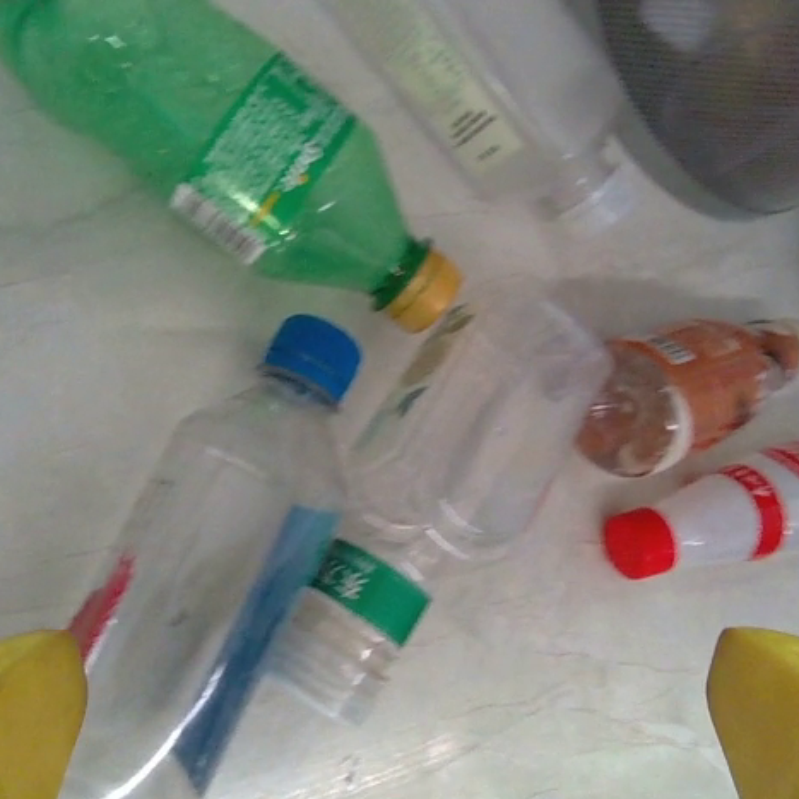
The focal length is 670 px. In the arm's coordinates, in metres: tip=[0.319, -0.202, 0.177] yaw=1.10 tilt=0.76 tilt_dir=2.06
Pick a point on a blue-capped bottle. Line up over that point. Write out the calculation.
Blue-capped bottle: pixel (221, 580)
Where the gripper would land: (210, 592)
Error right in the image ≈ 0.002 m
Error up in the image ≈ 0.002 m
Image right, in the arm's axes = (cos(yaw), sin(yaw)) = (cos(1.10), sin(1.10)) = (0.454, 0.891)
Image up, in the arm's axes = (-sin(yaw), cos(yaw)) = (-0.891, 0.454)
Move = error right × image right + error up × image up = 0.002 × (0.454, 0.891) + 0.002 × (-0.891, 0.454) = (-0.001, 0.003) m
New position = tip + move = (0.319, -0.202) + (-0.001, 0.003) = (0.318, -0.199) m
Length of the move = √((-0.001)² + 0.003²) = 0.003 m
Lined up to begin with (within 0.02 m)? 0.003 < 0.02, so yes
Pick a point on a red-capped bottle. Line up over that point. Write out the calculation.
Red-capped bottle: pixel (751, 514)
Where the gripper would land: (210, 592)
Error right in the image ≈ 0.242 m
Error up in the image ≈ 0.019 m
Image right, in the arm's axes = (cos(yaw), sin(yaw)) = (cos(1.10), sin(1.10)) = (0.454, 0.891)
Image up, in the arm's axes = (-sin(yaw), cos(yaw)) = (-0.891, 0.454)
Move = error right × image right + error up × image up = 0.242 × (0.454, 0.891) + 0.019 × (-0.891, 0.454) = (0.093, 0.224) m
New position = tip + move = (0.319, -0.202) + (0.093, 0.224) = (0.412, 0.022) m
Length of the move = √(0.093² + 0.224²) = 0.243 m
Lined up to begin with (within 0.02 m)? 0.243 ≥ 0.02, so no
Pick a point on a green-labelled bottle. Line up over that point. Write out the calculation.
Green-labelled bottle: pixel (443, 462)
Where the gripper would land: (210, 592)
Error right in the image ≈ 0.072 m
Error up in the image ≈ 0.037 m
Image right, in the arm's axes = (cos(yaw), sin(yaw)) = (cos(1.10), sin(1.10)) = (0.454, 0.891)
Image up, in the arm's axes = (-sin(yaw), cos(yaw)) = (-0.891, 0.454)
Move = error right × image right + error up × image up = 0.072 × (0.454, 0.891) + 0.037 × (-0.891, 0.454) = (0.000, 0.081) m
New position = tip + move = (0.319, -0.202) + (0.000, 0.081) = (0.319, -0.121) m
Length of the move = √(0.000² + 0.081²) = 0.081 m
Lined up to begin with (within 0.02 m)? 0.081 ≥ 0.02, so no
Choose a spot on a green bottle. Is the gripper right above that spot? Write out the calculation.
Green bottle: pixel (195, 112)
Where the gripper would land: (210, 592)
Error right in the image ≈ -0.012 m
Error up in the image ≈ 0.132 m
Image right, in the arm's axes = (cos(yaw), sin(yaw)) = (cos(1.10), sin(1.10)) = (0.454, 0.891)
Image up, in the arm's axes = (-sin(yaw), cos(yaw)) = (-0.891, 0.454)
Move = error right × image right + error up × image up = -0.012 × (0.454, 0.891) + 0.132 × (-0.891, 0.454) = (-0.123, 0.049) m
New position = tip + move = (0.319, -0.202) + (-0.123, 0.049) = (0.196, -0.153) m
Length of the move = √((-0.123)² + 0.049²) = 0.132 m
Lined up (within 0.02 m)? 0.132 ≥ 0.02, so no
